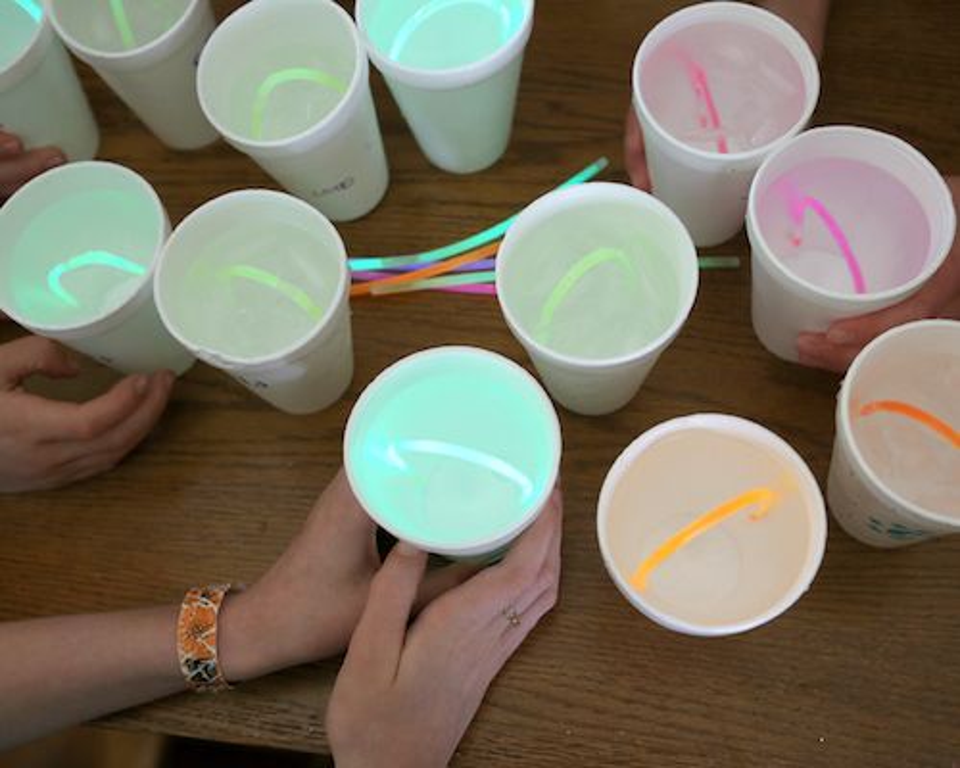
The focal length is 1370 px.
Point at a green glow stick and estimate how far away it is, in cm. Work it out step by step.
Position in the image: (469, 240)
Opposite edges: (352, 269), (609, 164)
Apparent size = √((609 − 352)² + (269 − 164)²) = 278 px
Actual size ≈ 13.2 cm
Depth = focal length × actual size / apparent size = 1370 × 13.2 / 278 = 65.1 cm
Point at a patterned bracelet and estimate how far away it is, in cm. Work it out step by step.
Position in the image: (200, 638)
Opposite edges: (200, 588), (200, 692)
Apparent size = 692 − 588 = 104 px
Actual size ≈ 4.5 cm
Depth = focal length × actual size / apparent size = 1370 × 4.5 / 104 = 59.3 cm
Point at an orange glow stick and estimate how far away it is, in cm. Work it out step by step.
Position in the image: (701, 528)
Opposite edges: (630, 576), (768, 488)
Apparent size = √((768 − 630)² + (576 − 488)²) = 164 px
Actual size ≈ 7.0 cm
Depth = focal length × actual size / apparent size = 1370 × 7.0 / 164 = 58.5 cm
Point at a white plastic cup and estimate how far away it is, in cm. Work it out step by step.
Position in the image: (596, 290)
Opposite edges: (584, 413), (605, 183)
Apparent size = √((605 − 584)² + (413 − 183)²) = 231 px
Actual size ≈ 10.2 cm
Depth = focal length × actual size / apparent size = 1370 × 10.2 / 231 = 60.5 cm
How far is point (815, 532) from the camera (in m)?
0.535
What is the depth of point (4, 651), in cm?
59.2
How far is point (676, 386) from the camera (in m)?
0.616
